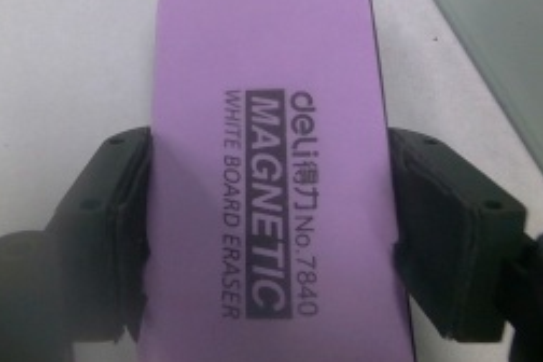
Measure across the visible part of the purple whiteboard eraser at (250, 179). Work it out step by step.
True span: about 4.3 cm
Edge pixels: (151, 179), (391, 179)
Span in the image = 391 - 151 = 240 px
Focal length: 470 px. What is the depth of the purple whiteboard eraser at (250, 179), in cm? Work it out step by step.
Distance from the camera = focal length * true span / span in the image = 470 * 4.3 / 240 = 8.4 cm
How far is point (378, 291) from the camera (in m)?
0.077
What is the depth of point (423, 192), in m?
0.076
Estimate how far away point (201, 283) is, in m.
0.080
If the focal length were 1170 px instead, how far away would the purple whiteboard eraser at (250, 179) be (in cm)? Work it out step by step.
Distance from the camera = focal length * true span / span in the image = 1170 * 4.3 / 240 = 21.0 cm
